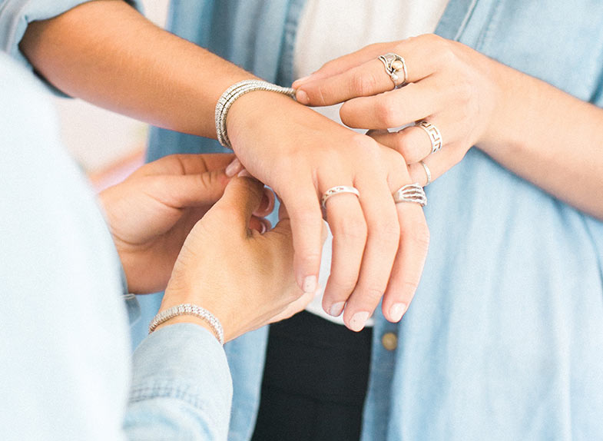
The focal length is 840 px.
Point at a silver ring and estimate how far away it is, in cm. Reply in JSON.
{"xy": [337, 191], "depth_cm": 41.9}
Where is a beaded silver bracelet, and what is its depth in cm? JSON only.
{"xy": [236, 95], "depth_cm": 48.5}
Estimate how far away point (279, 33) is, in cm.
55.3
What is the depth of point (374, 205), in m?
0.420
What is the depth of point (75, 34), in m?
0.540
